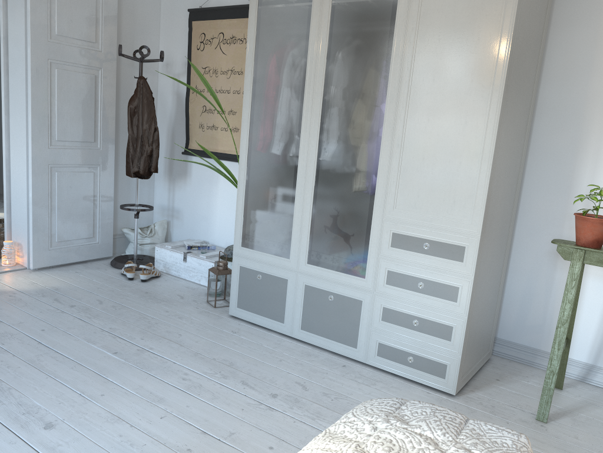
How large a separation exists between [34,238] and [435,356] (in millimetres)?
2880

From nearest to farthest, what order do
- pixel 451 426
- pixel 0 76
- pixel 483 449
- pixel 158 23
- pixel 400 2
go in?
pixel 483 449 → pixel 451 426 → pixel 400 2 → pixel 158 23 → pixel 0 76

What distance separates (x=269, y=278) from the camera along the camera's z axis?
3.02 metres

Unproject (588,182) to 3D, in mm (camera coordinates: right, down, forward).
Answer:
(1480, -276, 2692)

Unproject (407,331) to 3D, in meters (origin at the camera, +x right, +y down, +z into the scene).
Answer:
(0.52, 0.46, 2.55)

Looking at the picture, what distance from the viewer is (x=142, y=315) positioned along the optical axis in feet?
10.2

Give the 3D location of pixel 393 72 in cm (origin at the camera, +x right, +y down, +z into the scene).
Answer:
(43, -77, 245)

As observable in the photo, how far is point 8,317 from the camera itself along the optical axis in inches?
115

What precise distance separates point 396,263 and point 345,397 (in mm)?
676

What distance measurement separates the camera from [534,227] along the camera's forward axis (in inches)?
113

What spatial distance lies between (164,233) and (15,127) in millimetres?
1369

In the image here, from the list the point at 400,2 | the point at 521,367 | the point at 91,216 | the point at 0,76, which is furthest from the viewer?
the point at 0,76

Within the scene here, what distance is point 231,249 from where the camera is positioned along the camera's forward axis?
12.0 feet

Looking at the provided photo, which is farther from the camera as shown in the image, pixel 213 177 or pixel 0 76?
pixel 0 76

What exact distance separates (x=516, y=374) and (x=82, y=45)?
3.57 metres

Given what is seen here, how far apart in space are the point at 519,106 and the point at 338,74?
316cm

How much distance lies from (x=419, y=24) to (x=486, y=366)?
1794 mm

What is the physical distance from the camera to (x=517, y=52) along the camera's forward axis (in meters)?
2.27

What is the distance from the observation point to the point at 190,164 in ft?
14.2

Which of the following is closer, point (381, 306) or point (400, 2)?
point (400, 2)

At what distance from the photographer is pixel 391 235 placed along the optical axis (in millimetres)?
2547

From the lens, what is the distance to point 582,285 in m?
2.76

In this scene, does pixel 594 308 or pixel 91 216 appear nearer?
pixel 594 308
